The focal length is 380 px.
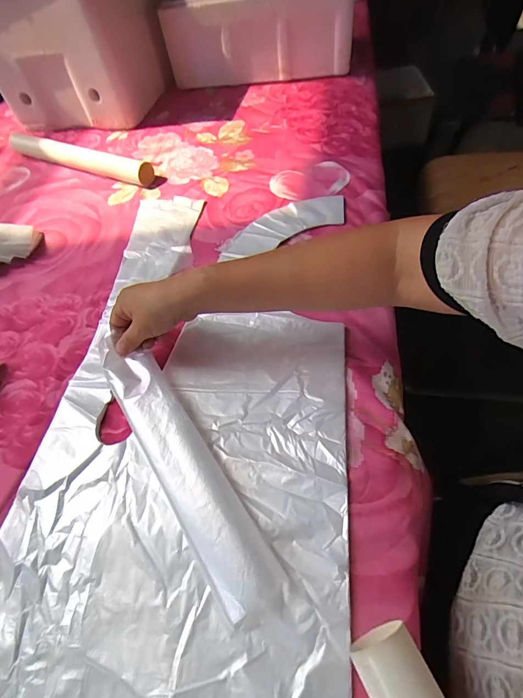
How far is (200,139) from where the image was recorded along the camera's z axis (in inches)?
28.25

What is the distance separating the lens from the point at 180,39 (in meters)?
0.772

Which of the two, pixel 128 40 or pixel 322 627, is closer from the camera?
pixel 322 627

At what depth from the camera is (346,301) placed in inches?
13.25

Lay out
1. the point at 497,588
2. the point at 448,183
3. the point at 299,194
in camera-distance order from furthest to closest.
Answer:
the point at 448,183, the point at 299,194, the point at 497,588

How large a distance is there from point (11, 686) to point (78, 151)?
2.343 feet

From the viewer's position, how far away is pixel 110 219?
0.599 metres

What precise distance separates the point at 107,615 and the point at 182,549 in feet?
0.233

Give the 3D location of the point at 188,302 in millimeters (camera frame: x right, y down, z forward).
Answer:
(-70, -44, 358)

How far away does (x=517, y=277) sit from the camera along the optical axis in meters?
0.230

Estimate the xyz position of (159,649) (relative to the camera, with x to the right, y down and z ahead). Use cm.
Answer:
(-7.6, 22.4, 27.9)

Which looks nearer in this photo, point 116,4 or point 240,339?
point 240,339

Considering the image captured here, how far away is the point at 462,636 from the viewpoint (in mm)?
311

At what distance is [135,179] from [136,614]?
604 millimetres

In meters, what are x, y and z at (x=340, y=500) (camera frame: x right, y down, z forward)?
(0.068, 0.130, 0.320)

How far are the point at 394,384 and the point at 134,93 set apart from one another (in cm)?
77.2

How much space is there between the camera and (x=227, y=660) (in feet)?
0.890

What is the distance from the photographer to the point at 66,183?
67.9 centimetres

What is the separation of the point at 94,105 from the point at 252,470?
0.781 m

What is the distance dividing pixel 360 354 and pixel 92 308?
345 mm

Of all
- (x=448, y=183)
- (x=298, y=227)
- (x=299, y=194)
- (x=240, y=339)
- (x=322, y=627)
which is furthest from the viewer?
(x=448, y=183)

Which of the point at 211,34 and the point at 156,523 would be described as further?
the point at 211,34

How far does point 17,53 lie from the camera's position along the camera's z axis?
2.253 ft
